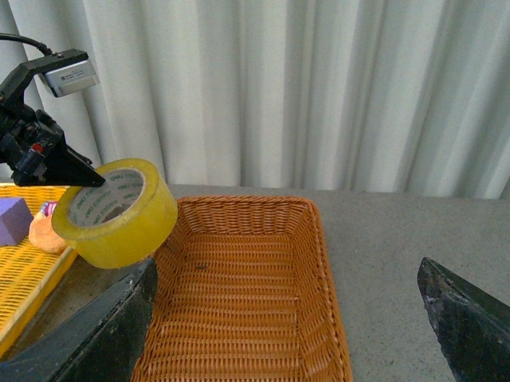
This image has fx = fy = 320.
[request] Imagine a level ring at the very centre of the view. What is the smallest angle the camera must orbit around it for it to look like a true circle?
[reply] approximately 61°
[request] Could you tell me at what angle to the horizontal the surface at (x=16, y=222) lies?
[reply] approximately 88°
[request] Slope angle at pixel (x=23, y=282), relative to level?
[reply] approximately 3°
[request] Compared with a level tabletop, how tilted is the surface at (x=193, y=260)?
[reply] approximately 4°
